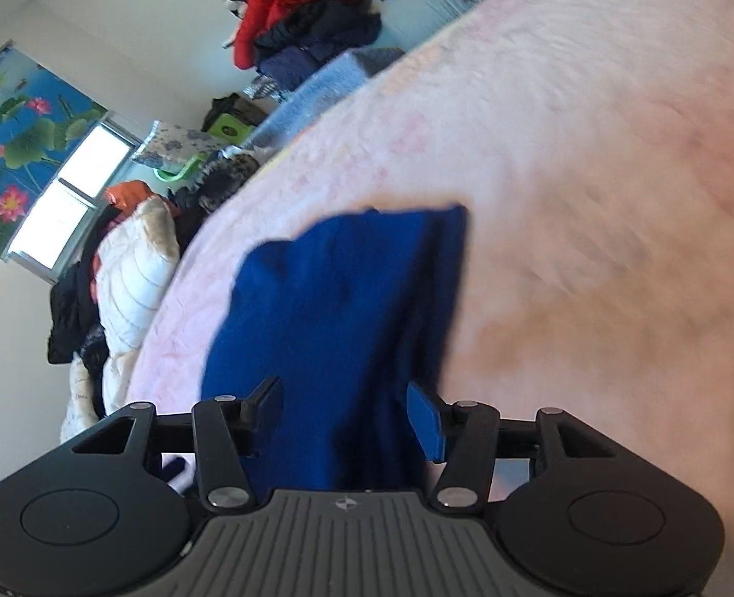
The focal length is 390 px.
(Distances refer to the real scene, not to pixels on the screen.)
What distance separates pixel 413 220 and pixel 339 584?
0.697 feet

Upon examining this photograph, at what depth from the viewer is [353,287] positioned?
230 millimetres

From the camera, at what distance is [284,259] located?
309 mm

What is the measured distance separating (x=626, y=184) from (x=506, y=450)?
144mm

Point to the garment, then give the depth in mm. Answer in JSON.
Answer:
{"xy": [338, 308], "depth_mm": 227}

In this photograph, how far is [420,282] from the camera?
0.671ft

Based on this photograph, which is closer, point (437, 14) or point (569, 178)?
point (569, 178)

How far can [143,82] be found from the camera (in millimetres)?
2110

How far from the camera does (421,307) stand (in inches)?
7.83

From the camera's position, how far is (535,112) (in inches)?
8.54

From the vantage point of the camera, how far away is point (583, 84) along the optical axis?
194 mm

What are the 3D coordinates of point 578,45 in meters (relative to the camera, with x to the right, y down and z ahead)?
(0.158, -0.182, 0.209)

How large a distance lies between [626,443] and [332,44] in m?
1.508

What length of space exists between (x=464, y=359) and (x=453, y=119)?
7.85 inches

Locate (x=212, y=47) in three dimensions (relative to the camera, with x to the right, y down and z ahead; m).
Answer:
(-0.959, -1.592, 1.952)

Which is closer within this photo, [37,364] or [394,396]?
[394,396]

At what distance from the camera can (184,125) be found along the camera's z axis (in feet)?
7.576

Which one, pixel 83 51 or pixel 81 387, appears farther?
pixel 83 51
